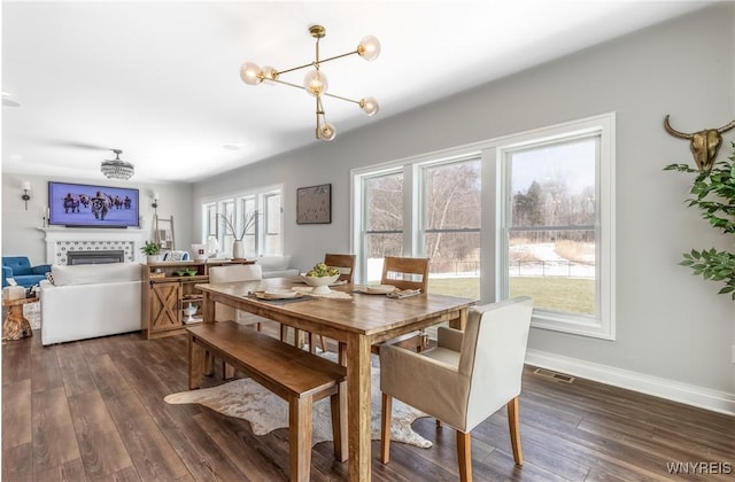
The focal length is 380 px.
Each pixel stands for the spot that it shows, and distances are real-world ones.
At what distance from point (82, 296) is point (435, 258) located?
3792mm

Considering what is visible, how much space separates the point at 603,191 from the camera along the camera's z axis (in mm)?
2938

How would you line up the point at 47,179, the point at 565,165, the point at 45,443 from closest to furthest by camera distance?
the point at 45,443, the point at 565,165, the point at 47,179

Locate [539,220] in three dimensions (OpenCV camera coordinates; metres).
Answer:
(1.53, -0.18, 3.40)

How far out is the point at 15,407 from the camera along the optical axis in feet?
8.48

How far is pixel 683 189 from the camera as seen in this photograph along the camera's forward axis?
2615 mm

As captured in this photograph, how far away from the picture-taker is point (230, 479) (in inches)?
76.0

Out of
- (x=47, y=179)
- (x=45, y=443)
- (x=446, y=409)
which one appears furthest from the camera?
(x=47, y=179)

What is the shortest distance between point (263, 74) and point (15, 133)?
469cm

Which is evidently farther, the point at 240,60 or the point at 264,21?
the point at 240,60

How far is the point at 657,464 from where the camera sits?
2.03m

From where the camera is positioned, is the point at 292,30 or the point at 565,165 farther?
the point at 565,165

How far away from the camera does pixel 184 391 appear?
282 centimetres

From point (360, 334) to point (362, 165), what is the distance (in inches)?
131

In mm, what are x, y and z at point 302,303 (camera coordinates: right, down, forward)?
(-391, 378, 2303)

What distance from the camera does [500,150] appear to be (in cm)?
354

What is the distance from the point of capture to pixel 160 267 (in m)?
4.44

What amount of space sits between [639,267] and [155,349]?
4.32 m

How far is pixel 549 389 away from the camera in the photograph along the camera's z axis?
2.87 metres

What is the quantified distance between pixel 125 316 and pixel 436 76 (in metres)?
4.18

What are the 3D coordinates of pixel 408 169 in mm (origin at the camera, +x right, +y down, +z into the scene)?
(457, -805, 4281)

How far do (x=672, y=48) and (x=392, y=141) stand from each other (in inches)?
102
